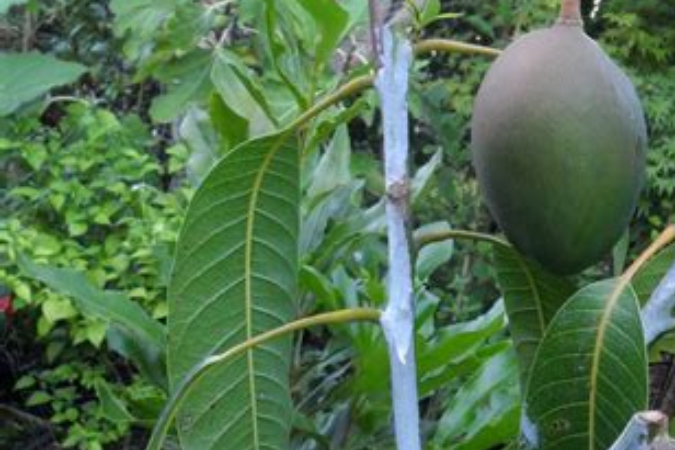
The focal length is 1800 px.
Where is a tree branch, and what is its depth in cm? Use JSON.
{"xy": [402, 339], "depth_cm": 80.5}
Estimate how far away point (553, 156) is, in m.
0.76
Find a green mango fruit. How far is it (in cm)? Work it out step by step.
Pixel: (559, 148)
Endpoints: (548, 27), (570, 273)
Span in the image = √((570 - 548)² + (273 - 27)²) = 247 px
Actual span ≈ 10.5 cm
Distance from the camera = focal length · actual span / span in the image = 1800 · 10.5 / 247 = 76.5 cm
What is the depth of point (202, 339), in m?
0.86
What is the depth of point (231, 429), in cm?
86.4
